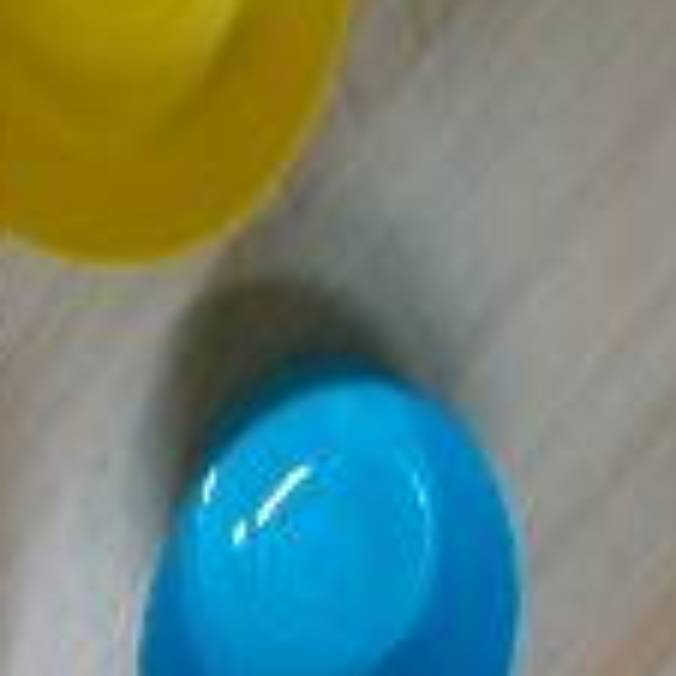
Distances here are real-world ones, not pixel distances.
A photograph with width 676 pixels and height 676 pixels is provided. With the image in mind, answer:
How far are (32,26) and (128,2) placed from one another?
0.024 m

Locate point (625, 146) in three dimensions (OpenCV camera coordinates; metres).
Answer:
(0.094, -0.047, 0.243)

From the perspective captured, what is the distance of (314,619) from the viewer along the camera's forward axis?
0.248 metres

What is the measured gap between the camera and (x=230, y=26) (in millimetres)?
200

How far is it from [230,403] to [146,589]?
0.178 ft

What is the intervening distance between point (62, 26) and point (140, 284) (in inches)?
2.15

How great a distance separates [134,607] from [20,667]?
3.6 centimetres

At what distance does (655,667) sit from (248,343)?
0.647 feet

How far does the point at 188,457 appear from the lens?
230 millimetres

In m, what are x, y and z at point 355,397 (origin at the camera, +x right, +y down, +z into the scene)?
(0.006, 0.014, 0.235)

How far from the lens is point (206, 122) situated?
0.633ft

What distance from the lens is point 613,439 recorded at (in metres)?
0.268

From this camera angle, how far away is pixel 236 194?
179 mm

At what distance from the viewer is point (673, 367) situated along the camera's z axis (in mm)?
267

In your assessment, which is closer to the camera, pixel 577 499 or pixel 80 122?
pixel 80 122

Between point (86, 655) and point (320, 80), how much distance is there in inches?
6.05

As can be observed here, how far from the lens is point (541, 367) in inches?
10.00

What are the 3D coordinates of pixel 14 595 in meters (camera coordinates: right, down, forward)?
(-0.098, 0.058, 0.226)

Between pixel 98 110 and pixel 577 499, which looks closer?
pixel 98 110

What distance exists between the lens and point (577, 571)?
27.8 centimetres
